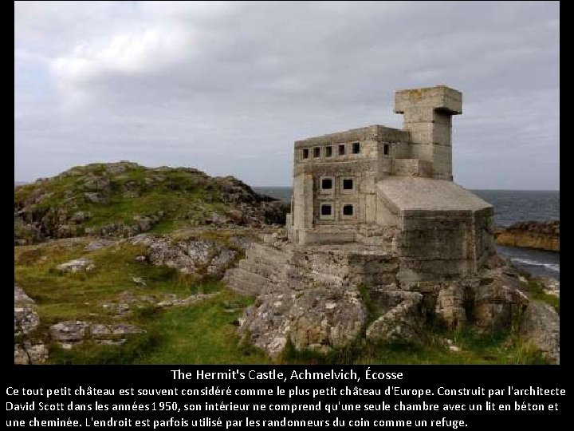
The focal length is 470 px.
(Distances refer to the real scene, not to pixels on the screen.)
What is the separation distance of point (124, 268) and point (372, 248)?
17166mm

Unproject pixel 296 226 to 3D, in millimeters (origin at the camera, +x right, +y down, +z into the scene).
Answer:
(611, 660, 29109)

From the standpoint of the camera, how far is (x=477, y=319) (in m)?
21.7

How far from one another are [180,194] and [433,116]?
133ft

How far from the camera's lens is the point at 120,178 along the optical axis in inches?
2496

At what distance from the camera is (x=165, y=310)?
25.3m

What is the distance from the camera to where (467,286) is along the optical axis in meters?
23.0

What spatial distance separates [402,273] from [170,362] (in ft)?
37.8

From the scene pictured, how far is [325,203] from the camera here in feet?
93.6

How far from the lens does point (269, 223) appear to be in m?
59.6

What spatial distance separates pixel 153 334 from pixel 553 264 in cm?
5264

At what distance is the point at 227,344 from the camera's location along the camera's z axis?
20609 mm

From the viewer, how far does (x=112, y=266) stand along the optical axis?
105 feet

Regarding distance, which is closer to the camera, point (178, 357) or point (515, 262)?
point (178, 357)

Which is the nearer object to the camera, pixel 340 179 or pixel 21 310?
pixel 21 310

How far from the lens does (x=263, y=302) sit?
2250 centimetres

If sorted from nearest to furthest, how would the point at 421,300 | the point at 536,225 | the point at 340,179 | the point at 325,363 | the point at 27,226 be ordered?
1. the point at 325,363
2. the point at 421,300
3. the point at 340,179
4. the point at 27,226
5. the point at 536,225

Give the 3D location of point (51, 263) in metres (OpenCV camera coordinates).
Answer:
(-16.93, 3.47, 34.09)

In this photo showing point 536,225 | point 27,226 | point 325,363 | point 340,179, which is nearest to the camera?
point 325,363

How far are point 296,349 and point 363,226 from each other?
10274 mm

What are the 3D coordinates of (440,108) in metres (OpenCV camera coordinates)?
(9.36, -6.49, 28.94)

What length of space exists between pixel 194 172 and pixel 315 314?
5926 centimetres

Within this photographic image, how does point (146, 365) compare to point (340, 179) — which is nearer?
point (146, 365)
